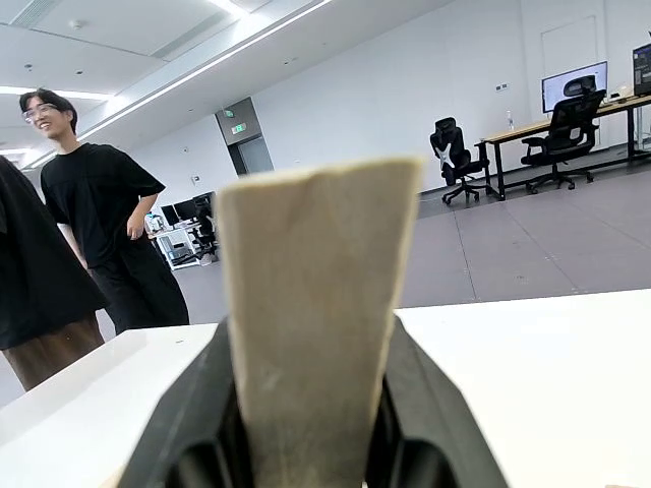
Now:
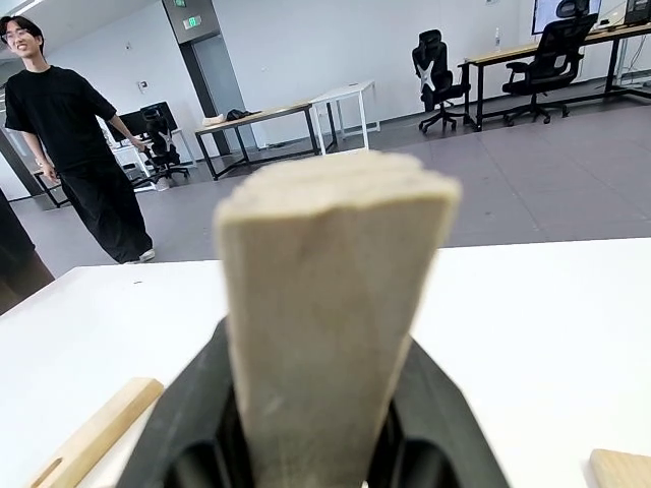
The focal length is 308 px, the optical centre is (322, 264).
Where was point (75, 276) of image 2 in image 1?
[124, 338]
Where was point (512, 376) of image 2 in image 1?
[533, 419]
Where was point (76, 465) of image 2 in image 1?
out of view
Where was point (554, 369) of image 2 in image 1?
[576, 411]
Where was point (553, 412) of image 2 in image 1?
[576, 452]
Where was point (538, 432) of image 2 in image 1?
[560, 472]
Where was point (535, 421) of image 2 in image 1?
[557, 461]
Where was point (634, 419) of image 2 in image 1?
out of view
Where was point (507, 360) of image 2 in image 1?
[527, 404]
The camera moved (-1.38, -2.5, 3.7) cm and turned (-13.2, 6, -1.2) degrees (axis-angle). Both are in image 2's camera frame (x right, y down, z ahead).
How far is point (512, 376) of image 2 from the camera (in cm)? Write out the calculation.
In image 1: (533, 419)
Lens distortion: small
Corrected for the turn = (533, 419) rotated by (13.2, -6, 1.2) degrees = (472, 335)
Shift in y = 335 - 376 = -41 px
Pixels from centre = 335 - 264 = 71 px
Depth = (focal length · move down - pixels from centre · move ahead) / shift = (308 · (-2.5) - 71 · 3.7) / (-41) = (-770 - 262.7) / (-41) = -1032.7 / (-41) = 25.2 cm
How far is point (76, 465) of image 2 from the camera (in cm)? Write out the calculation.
In image 1: out of view, so can't triangulate
Estimated depth ≈ 25.9 cm
